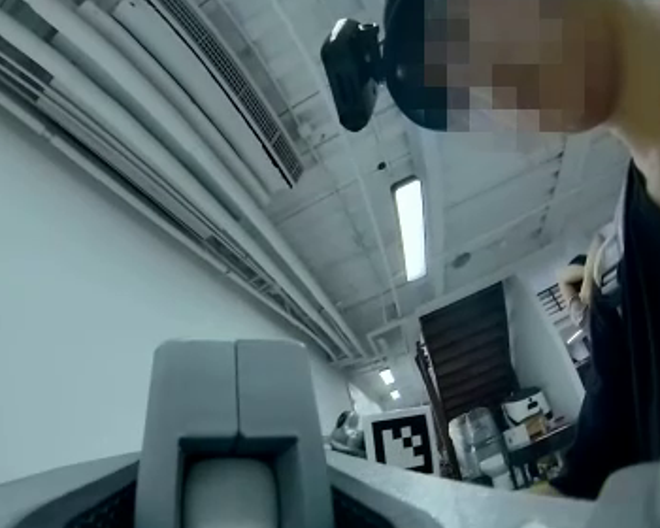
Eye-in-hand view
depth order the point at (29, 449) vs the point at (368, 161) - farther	the point at (368, 161)
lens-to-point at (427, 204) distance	238 centimeters
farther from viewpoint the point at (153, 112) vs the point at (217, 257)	the point at (217, 257)
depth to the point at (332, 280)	305 centimeters
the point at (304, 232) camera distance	241 centimeters
